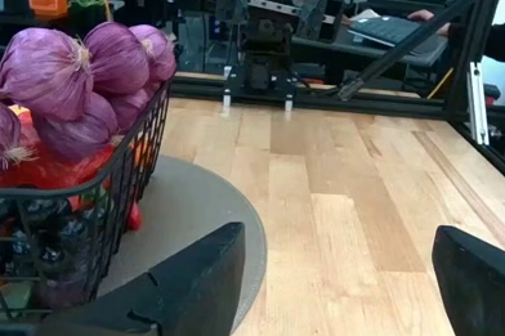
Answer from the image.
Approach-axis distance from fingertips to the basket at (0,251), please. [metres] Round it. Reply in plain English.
Moving straight along its axis, the tool tip reaches the level of the basket at (0,251) after 0.12 metres.
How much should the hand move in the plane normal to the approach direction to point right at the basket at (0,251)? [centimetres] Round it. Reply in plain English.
The sideways and vertical offset from the gripper's axis to the basket at (0,251) is 19 centimetres to the left and 7 centimetres down.
